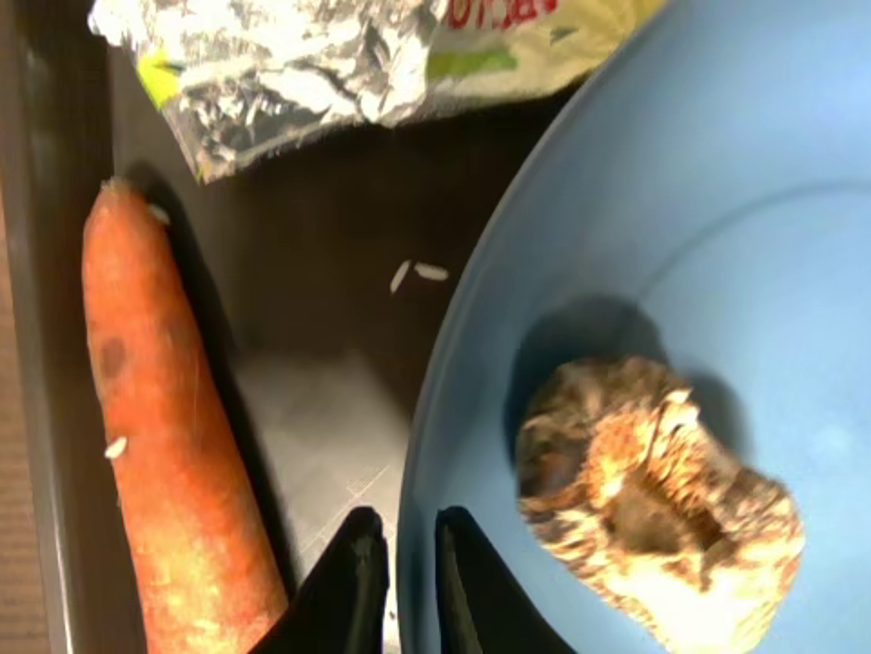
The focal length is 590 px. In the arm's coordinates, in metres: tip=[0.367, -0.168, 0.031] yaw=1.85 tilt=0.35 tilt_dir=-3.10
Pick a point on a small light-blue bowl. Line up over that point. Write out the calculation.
Small light-blue bowl: pixel (737, 229)
Going straight down, the gripper lands at: (402, 536)
Gap right in the picture ≈ 0.069 m
Gap up in the picture ≈ 0.051 m
Picture right, in the arm's axes = (cos(yaw), sin(yaw)) = (cos(1.85), sin(1.85)) = (-0.276, 0.961)
Picture up, in the arm's axes = (-sin(yaw), cos(yaw)) = (-0.961, -0.276)
Move = gap right · picture right + gap up · picture up = 0.069 · (-0.276, 0.961) + 0.051 · (-0.961, -0.276) = (-0.068, 0.052) m
Target = tip + move = (0.367, -0.168) + (-0.068, 0.052) = (0.299, -0.116) m
Distance to move = √((-0.068)² + 0.052²) = 0.086 m
Lined up before the move (within 0.02 m)? 0.086 ≥ 0.02, so no
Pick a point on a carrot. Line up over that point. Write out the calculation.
Carrot: pixel (213, 600)
Going straight down, the gripper lands at: (402, 536)
Gap right in the picture ≈ -0.034 m
Gap up in the picture ≈ -0.019 m
Picture right, in the arm's axes = (cos(yaw), sin(yaw)) = (cos(1.85), sin(1.85)) = (-0.276, 0.961)
Picture up, in the arm's axes = (-sin(yaw), cos(yaw)) = (-0.961, -0.276)
Move = gap right · picture right + gap up · picture up = -0.034 · (-0.276, 0.961) + (-0.019) · (-0.961, -0.276) = (0.028, -0.027) m
Target = tip + move = (0.367, -0.168) + (0.028, -0.027) = (0.395, -0.195) m
Distance to move = √(0.028² + (-0.027)²) = 0.039 m
Lined up before the move (within 0.02 m)? 0.039 ≥ 0.02, so no
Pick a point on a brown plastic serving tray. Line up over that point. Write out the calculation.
Brown plastic serving tray: pixel (302, 229)
Going straight down, the gripper lands at: (402, 536)
Gap right in the picture ≈ -0.019 m
Gap up in the picture ≈ 0.050 m
Picture right, in the arm's axes = (cos(yaw), sin(yaw)) = (cos(1.85), sin(1.85)) = (-0.276, 0.961)
Picture up, in the arm's axes = (-sin(yaw), cos(yaw)) = (-0.961, -0.276)
Move = gap right · picture right + gap up · picture up = -0.019 · (-0.276, 0.961) + 0.050 · (-0.961, -0.276) = (-0.043, -0.032) m
Target = tip + move = (0.367, -0.168) + (-0.043, -0.032) = (0.324, -0.200) m
Distance to move = √((-0.043)² + (-0.032)²) = 0.054 m
Lined up before the move (within 0.02 m)? 0.054 ≥ 0.02, so no
